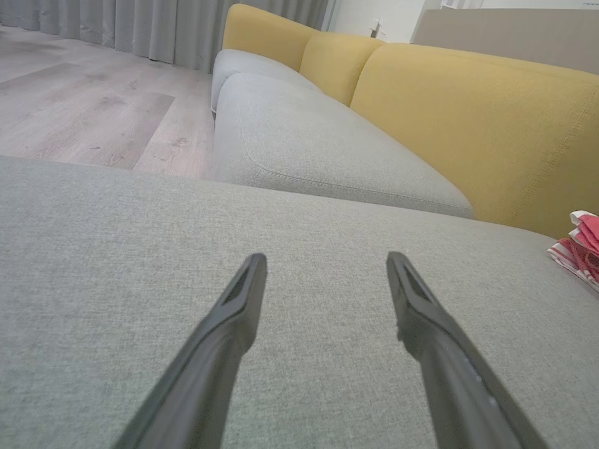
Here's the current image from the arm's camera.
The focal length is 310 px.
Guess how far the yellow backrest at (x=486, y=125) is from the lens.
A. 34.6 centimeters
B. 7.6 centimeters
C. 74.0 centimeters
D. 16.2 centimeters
C. 74.0 centimeters
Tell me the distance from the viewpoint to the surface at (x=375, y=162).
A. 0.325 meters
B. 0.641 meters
B. 0.641 meters
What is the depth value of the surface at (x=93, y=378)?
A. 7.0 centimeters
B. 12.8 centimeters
B. 12.8 centimeters
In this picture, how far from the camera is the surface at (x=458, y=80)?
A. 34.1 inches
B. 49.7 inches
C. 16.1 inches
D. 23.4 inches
A. 34.1 inches
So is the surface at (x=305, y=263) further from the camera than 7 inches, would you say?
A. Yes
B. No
A. Yes
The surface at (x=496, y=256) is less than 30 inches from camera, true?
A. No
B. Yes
B. Yes
